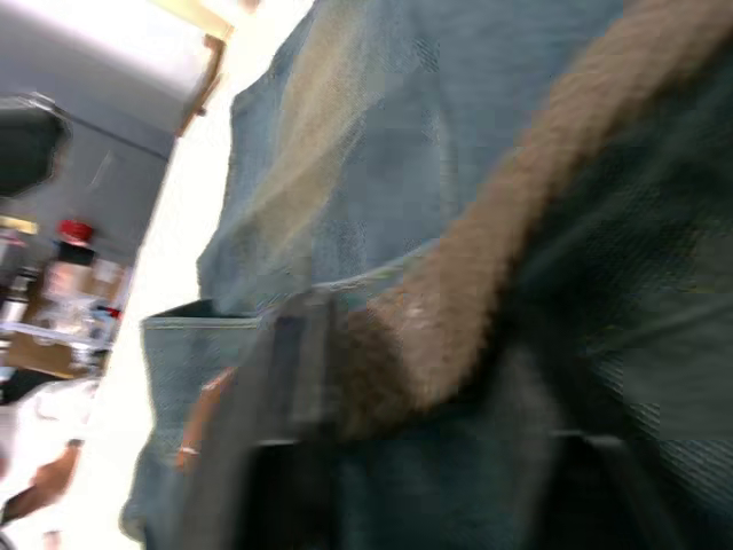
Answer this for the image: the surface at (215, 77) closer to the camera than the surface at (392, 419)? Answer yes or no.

no

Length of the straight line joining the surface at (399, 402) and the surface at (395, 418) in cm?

~0.3 cm

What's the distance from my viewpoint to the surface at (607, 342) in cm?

~7.6 cm

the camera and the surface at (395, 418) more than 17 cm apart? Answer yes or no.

no

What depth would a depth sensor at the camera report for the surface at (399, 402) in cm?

~8.0 cm

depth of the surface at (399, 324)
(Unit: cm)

~8.4 cm

